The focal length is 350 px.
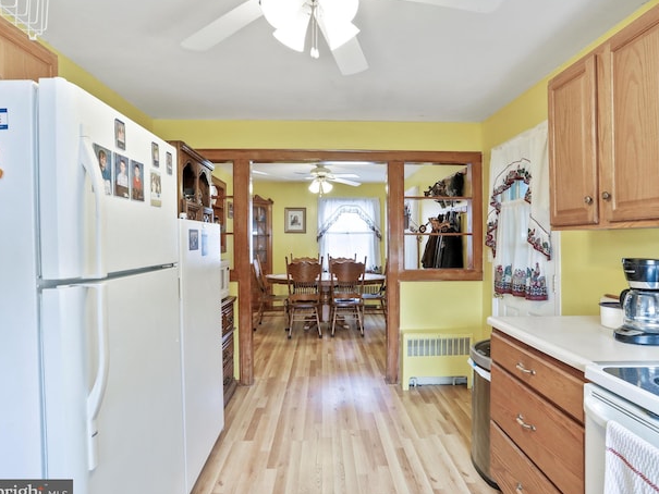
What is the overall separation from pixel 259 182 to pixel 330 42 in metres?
5.05

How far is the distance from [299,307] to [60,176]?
3.78m

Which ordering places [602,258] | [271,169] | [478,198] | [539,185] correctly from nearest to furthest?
[602,258]
[539,185]
[478,198]
[271,169]

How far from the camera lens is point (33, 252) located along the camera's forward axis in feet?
3.04

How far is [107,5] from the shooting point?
1568 mm

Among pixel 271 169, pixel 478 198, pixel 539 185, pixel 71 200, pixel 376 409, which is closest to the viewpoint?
pixel 71 200

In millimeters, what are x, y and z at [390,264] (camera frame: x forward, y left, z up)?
(3122, -549, -161)

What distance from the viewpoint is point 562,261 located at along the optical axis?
205 centimetres

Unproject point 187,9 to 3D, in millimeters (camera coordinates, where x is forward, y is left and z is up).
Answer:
(1594, 641, 1079)

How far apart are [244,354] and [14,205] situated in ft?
7.94

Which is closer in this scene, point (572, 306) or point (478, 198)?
point (572, 306)

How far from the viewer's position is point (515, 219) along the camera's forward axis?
247 centimetres

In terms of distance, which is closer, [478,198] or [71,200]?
[71,200]

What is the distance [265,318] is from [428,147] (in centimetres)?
380

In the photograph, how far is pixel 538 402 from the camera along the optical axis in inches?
50.9

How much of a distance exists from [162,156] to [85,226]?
627 mm

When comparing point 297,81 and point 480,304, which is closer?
point 297,81

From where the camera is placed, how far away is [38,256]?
3.05ft

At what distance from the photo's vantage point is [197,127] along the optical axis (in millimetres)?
3082

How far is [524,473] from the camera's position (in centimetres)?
138

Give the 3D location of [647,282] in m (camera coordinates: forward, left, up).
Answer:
(1.23, -1.14, -0.13)

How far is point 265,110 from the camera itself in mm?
2836

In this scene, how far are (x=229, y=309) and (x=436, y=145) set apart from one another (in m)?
2.29
